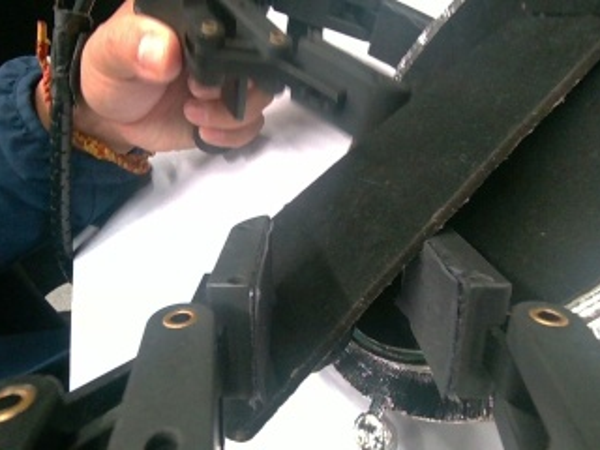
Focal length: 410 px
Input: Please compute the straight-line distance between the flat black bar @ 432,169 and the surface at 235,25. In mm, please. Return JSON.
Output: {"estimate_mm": 104}
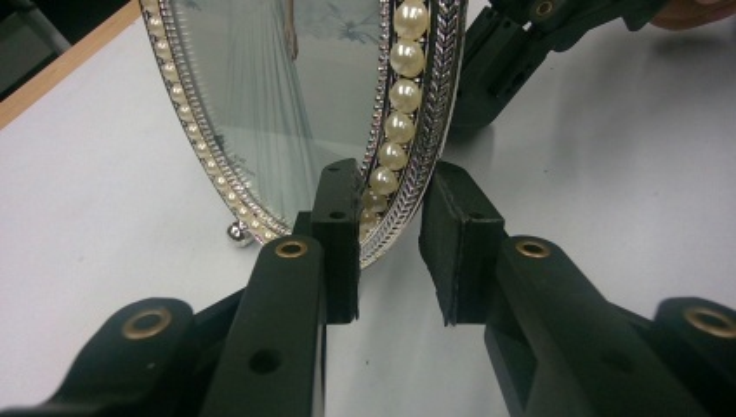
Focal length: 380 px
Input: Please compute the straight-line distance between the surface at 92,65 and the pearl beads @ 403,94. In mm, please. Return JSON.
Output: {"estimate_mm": 361}
